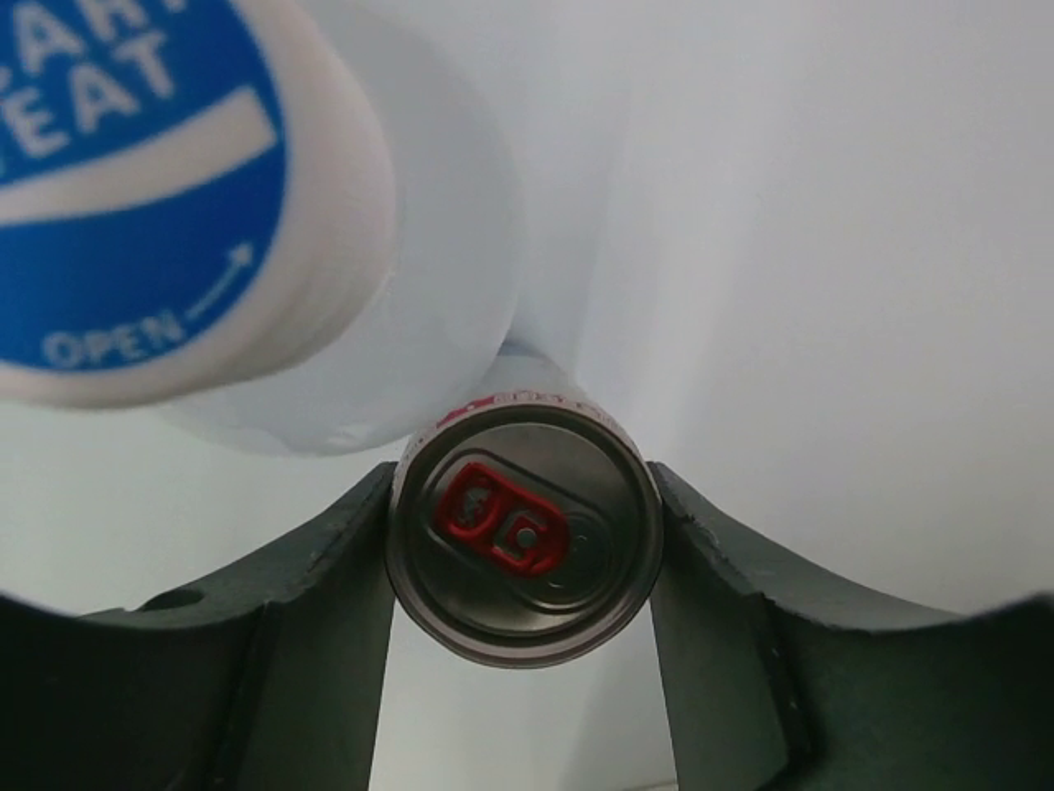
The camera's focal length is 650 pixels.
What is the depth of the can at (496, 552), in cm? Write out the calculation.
Actual span ≈ 5.2 cm
Endpoints: (420, 627), (623, 431)
Span in pixels = √((623 - 420)² + (627 - 431)²) = 282 px
Distance from the camera = focal length · actual span / span in pixels = 650 · 5.2 / 282 = 12.0 cm
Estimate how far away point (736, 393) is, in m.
0.261
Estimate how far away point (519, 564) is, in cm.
11.7
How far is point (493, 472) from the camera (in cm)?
11.6
